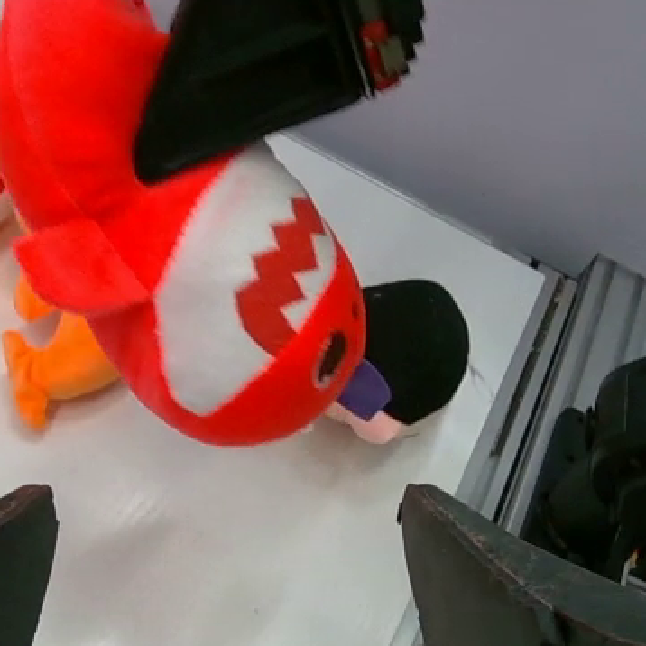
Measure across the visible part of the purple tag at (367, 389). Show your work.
Physical span ≈ 2.2 cm
Edges: (348, 409), (381, 376)
Span in the image = √((381 - 348)² + (409 - 376)²) = 47 px
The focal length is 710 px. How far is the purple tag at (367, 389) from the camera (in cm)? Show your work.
Depth = focal length · physical span / span in the image = 710 · 2.2 / 47 = 33.2 cm
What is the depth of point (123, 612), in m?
0.392
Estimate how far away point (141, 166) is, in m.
0.237
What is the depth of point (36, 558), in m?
0.136
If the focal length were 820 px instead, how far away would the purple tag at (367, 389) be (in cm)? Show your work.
Depth = focal length · physical span / span in the image = 820 · 2.2 / 47 = 38.4 cm
